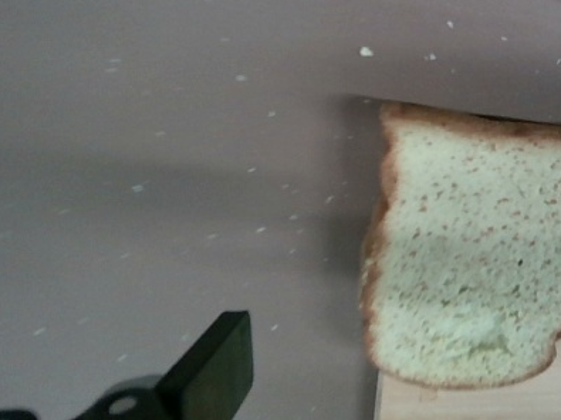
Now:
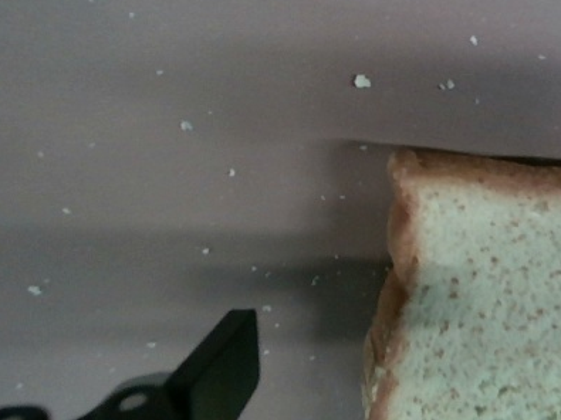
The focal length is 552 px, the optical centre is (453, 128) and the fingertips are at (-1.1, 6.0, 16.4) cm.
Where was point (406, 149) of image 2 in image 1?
[396, 102]
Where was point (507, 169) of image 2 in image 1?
[466, 118]
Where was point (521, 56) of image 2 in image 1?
[488, 37]
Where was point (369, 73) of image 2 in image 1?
[371, 46]
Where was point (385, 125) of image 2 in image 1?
[383, 85]
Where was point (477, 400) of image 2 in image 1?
[443, 295]
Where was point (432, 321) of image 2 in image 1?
[407, 227]
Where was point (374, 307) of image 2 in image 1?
[369, 217]
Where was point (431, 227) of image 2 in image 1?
[406, 157]
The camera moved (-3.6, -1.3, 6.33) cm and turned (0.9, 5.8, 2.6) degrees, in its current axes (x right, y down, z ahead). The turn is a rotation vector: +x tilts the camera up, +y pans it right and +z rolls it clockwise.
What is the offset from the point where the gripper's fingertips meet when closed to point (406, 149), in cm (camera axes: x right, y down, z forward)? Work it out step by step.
Same point in image 1: (396, 102)
Lens distortion: small
Without the rotation = (396, 102) rotated by (-0.9, -5.8, -2.6) degrees = (338, 114)
Shift in x = 338 − 406 = -68 px
Pixels from centre = 338 − 453 = -115 px
Depth = (focal length × move right − pixels from centre × move ahead) / shift = (552 × (-3.6) − (-115) × 6.33) / (-68) = (-1987.2 − (-727.95)) / (-68) = -1259.25 / (-68) = 18.5 cm
Right of the camera = (x − centre x) × depth / focal length = (406 − 453) × 18.5 / 552 = -1.6 cm
Down from the camera = (y − centre y) × depth / focal length = (149 − 128) × 18.5 / 552 = 0.7 cm
Offset = (right, down, depth) − fingertips = (-1.6, 0.7, 18.5) − (-1.1, 6.0, 16.4) = (-0.5, -5.3, 2.1) cm
Between the fingers? no
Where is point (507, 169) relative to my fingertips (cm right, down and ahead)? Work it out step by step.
Same point in image 1: (466, 118)
Lens distortion: small
Without the rotation = (466, 118) rotated by (-0.9, -5.8, -2.6) degrees = (410, 127)
Shift in x = 410 − 507 = -97 px
Pixels from centre = 410 − 453 = -43 px
Depth = (focal length × move right − pixels from centre × move ahead) / shift = (552 × (-3.6) − (-43) × 6.33) / (-97) = (-1987.2 − (-272.19)) / (-97) = -1715.01 / (-97) = 17.7 cm
Right of the camera = (x − centre x) × depth / focal length = (507 − 453) × 17.7 / 552 = 1.7 cm
Down from the camera = (y − centre y) × depth / focal length = (169 − 128) × 17.7 / 552 = 1.3 cm
Offset = (right, down, depth) − fingertips = (1.7, 1.3, 17.7) − (-1.1, 6.0, 16.4) = (2.8, -4.7, 1.3) cm
Between the fingers? no
